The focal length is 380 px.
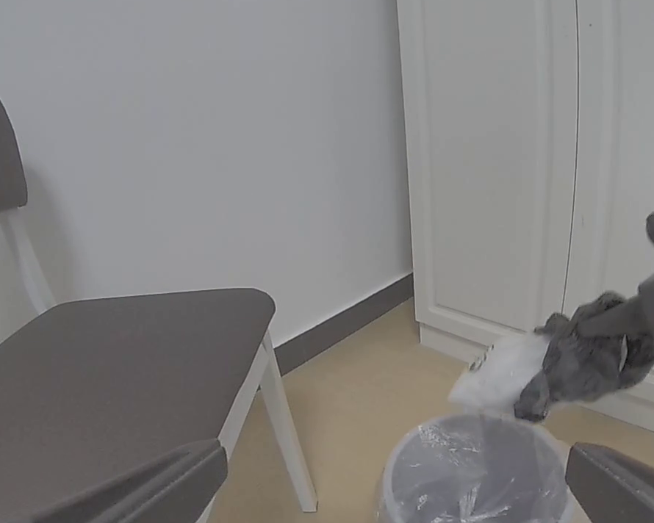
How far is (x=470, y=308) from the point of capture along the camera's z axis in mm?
884

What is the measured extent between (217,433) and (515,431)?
39.0cm

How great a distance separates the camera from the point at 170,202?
0.765 metres

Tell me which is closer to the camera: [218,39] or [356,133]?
[218,39]

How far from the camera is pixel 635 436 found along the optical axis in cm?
59.7

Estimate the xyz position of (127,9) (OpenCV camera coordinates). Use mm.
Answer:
(-390, -464, 609)

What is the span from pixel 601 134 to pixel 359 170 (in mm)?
670

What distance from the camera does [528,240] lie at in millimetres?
703

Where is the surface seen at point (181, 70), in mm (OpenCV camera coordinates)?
(-301, -379, 710)

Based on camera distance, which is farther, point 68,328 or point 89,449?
point 68,328

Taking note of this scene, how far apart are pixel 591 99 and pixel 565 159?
0.385 ft

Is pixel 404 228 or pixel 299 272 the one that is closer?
pixel 299 272

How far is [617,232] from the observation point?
1.818 ft

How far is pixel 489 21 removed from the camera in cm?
61.2

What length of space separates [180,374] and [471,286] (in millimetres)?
707

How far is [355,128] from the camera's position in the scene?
103.7 cm

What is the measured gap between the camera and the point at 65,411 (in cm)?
29.5

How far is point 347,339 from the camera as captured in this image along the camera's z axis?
3.831 ft

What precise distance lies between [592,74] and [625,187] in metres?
0.204

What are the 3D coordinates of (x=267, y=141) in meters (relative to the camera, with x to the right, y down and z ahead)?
(-0.142, -0.278, 0.876)

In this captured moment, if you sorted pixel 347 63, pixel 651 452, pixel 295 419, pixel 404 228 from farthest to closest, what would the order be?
pixel 404 228
pixel 347 63
pixel 295 419
pixel 651 452

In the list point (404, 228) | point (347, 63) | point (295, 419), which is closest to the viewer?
point (295, 419)

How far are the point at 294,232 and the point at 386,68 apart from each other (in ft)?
1.866
